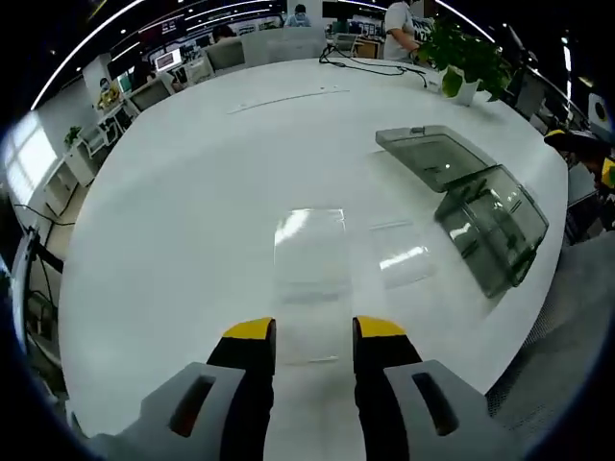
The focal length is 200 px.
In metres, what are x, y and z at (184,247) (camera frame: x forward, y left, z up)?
(0.180, 0.132, -0.019)

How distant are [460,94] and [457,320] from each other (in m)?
0.68

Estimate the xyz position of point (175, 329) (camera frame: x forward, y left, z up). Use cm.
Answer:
(13.3, 12.2, -9.0)

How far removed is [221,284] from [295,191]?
0.399 ft

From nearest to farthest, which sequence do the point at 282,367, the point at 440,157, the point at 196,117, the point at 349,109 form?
the point at 282,367, the point at 440,157, the point at 349,109, the point at 196,117

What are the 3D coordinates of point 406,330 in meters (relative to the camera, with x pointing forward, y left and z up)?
(0.132, -0.075, -0.080)

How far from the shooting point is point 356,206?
0.663 ft

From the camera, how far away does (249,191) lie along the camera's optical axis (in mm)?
218

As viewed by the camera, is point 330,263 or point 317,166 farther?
point 317,166

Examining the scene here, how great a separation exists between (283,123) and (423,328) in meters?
0.34

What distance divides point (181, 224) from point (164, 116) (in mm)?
539

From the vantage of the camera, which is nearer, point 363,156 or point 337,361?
point 337,361

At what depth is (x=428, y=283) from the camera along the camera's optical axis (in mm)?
153

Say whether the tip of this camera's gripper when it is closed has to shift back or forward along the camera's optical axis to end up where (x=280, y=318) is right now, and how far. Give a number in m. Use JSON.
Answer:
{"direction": "forward", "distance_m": 0.028}

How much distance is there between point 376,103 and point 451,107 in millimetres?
292

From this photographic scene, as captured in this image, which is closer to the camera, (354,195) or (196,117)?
(354,195)

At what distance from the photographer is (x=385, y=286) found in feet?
0.51

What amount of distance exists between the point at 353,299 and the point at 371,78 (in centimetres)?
67.2

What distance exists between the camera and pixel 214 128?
12.74 inches

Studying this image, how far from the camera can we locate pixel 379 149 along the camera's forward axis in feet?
0.85

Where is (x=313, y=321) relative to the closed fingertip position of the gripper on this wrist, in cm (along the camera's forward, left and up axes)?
(2.6, 0.2, -1.1)

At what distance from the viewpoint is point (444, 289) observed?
14.8cm

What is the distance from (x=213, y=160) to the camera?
0.848 feet

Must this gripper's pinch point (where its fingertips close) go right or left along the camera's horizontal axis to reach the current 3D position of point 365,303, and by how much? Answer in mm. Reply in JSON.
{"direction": "right", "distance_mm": 38}

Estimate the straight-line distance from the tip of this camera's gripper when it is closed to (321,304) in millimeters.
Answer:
34

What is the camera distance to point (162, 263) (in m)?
0.17

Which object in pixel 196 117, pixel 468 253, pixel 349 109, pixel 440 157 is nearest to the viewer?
pixel 468 253
